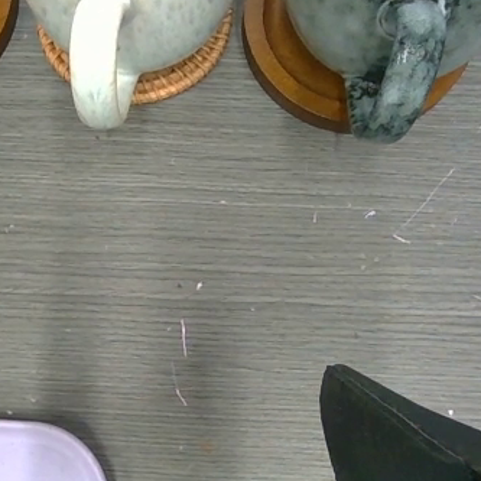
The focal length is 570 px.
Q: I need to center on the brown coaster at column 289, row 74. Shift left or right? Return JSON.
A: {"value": "right"}
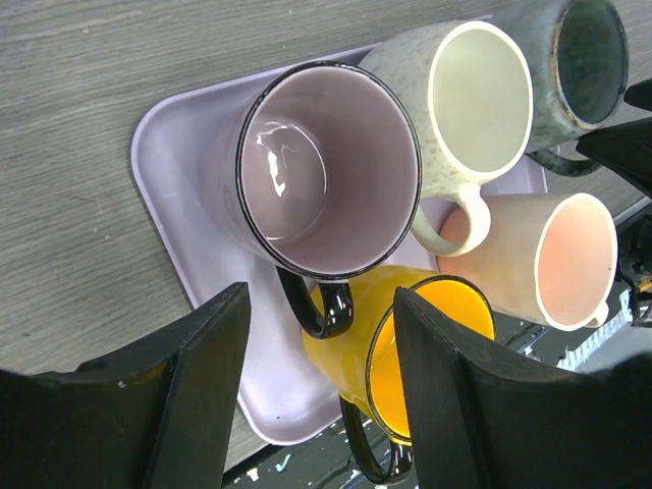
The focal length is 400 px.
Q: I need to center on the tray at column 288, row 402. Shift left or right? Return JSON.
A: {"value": "left"}
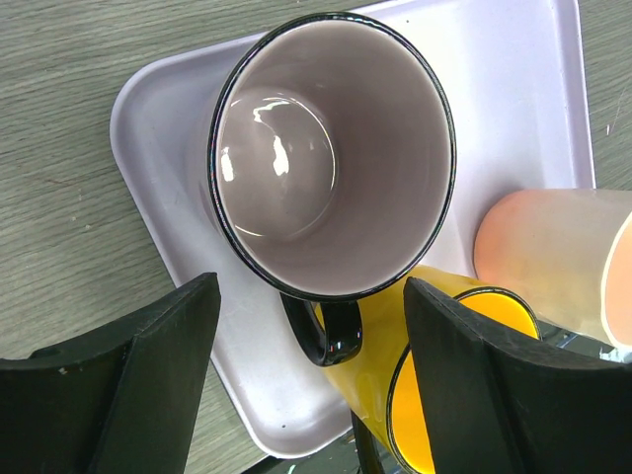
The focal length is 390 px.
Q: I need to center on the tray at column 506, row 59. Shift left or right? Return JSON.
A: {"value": "right"}
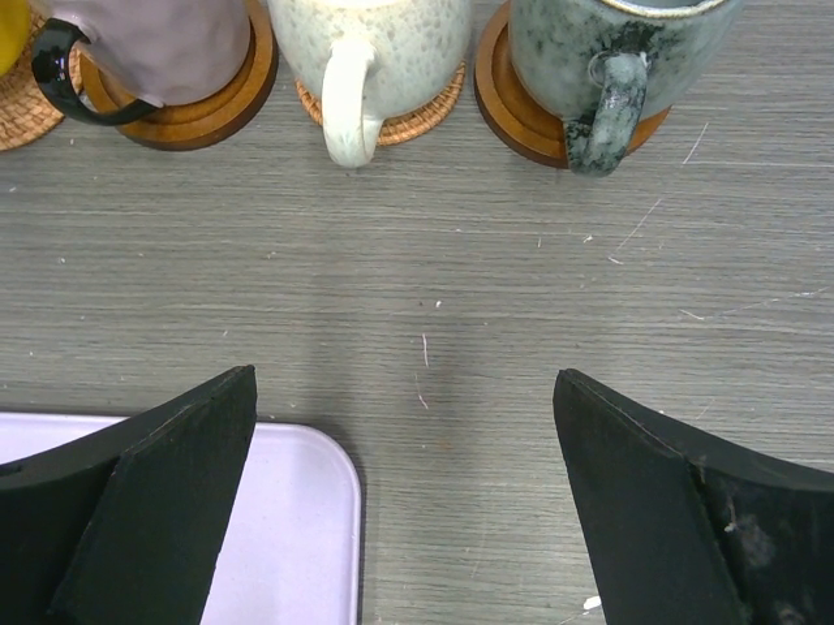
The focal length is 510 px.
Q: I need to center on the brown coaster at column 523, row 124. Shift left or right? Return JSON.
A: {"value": "right"}
